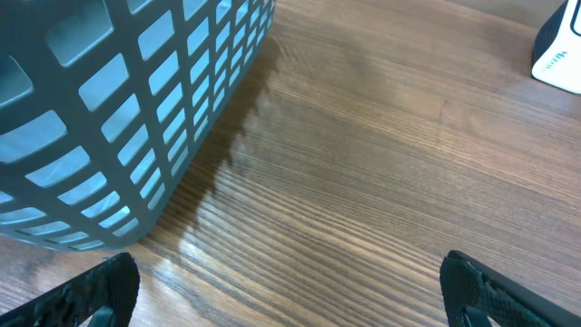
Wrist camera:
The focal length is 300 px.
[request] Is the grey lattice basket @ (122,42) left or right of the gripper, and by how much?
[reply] Left: 6.7 cm.
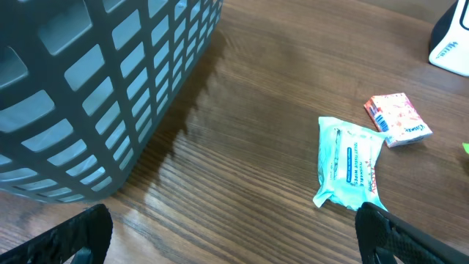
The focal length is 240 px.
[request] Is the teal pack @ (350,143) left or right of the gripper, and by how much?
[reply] Right: 13.6 cm.
